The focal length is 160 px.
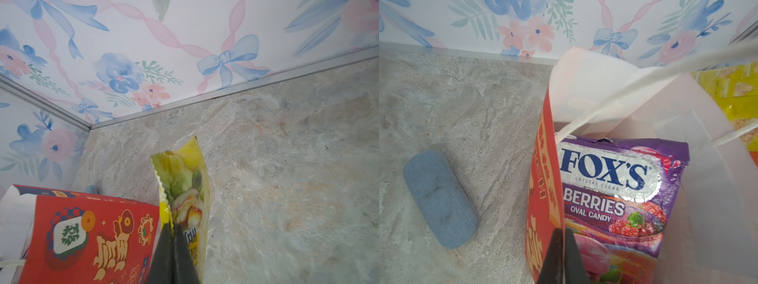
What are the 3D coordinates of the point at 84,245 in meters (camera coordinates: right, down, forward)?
(-0.151, 0.140, 0.214)

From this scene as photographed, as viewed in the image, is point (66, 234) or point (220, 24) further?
point (220, 24)

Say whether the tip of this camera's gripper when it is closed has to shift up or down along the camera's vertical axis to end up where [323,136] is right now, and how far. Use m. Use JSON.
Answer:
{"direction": "up", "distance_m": 0.060}

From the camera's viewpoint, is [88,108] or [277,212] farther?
[88,108]

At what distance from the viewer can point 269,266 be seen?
0.910 feet

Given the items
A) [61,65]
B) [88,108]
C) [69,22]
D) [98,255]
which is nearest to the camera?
[98,255]

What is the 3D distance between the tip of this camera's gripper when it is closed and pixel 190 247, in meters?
0.023

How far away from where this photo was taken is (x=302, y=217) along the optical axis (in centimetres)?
28.5

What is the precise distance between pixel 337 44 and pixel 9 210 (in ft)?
2.211

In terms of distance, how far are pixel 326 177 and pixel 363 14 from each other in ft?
0.902

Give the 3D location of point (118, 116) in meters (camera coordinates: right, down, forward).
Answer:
(-0.308, -0.104, 0.653)

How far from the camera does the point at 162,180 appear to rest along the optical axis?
0.086 meters

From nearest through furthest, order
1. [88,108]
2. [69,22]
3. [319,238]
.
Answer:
[319,238], [69,22], [88,108]

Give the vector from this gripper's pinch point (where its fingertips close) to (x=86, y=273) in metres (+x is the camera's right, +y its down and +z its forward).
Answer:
(-0.135, 0.126, 0.119)

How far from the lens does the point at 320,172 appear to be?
299mm

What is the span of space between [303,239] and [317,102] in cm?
24.1

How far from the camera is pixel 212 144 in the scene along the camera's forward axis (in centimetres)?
40.9

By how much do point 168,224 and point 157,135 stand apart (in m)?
0.430

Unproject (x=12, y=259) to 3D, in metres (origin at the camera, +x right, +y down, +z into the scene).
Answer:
(-0.294, 0.184, 0.234)

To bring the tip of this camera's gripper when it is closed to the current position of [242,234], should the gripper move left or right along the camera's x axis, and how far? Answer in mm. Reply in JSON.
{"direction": "right", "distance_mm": 109}

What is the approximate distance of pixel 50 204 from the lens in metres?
0.186

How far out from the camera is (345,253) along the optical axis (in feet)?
0.823

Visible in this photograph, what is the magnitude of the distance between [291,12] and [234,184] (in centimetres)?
32.2

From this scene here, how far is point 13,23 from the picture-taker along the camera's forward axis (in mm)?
335

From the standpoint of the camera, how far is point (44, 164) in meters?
0.584

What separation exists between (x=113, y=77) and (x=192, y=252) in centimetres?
51.8

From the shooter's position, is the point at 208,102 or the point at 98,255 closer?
the point at 98,255
